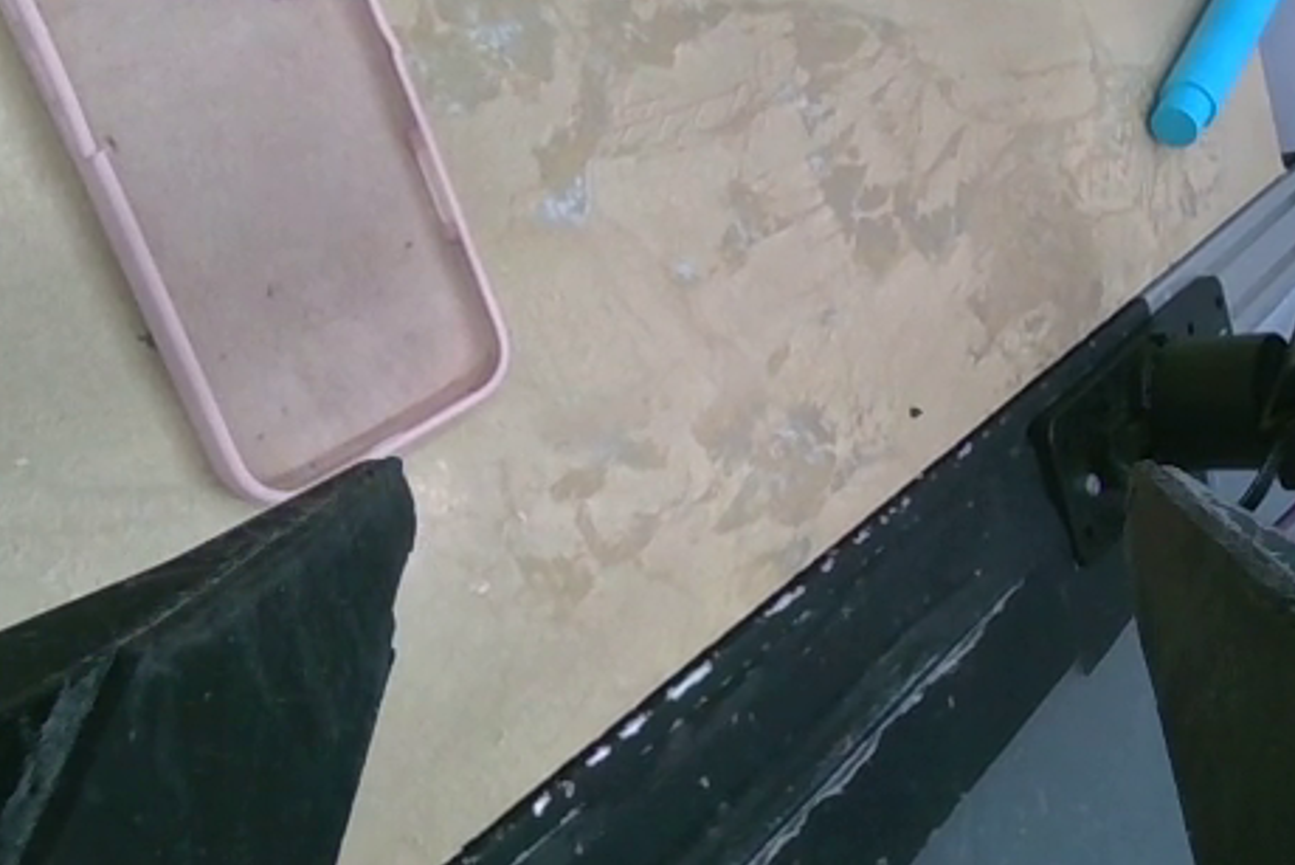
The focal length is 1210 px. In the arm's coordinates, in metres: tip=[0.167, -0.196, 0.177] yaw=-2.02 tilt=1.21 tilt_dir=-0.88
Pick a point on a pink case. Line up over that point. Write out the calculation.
Pink case: pixel (220, 77)
Going straight down, the gripper lands at: (195, 483)
Gap right in the image ~ -0.004 m
Gap up in the image ~ 0.089 m
Image right, in the arm's axes = (cos(yaw), sin(yaw)) = (cos(-2.02), sin(-2.02)) = (-0.434, -0.901)
Image up, in the arm's axes = (-sin(yaw), cos(yaw)) = (0.901, -0.434)
Move = gap right * image right + gap up * image up = -0.004 * (-0.434, -0.901) + 0.089 * (0.901, -0.434) = (0.082, -0.035) m
New position = tip + move = (0.167, -0.196) + (0.082, -0.035) = (0.249, -0.231) m
Distance to move = sqrt(0.082**2 + (-0.035)**2) = 0.089 m
Lined up before the move (within 0.02 m)? 0.089 >= 0.02, so no
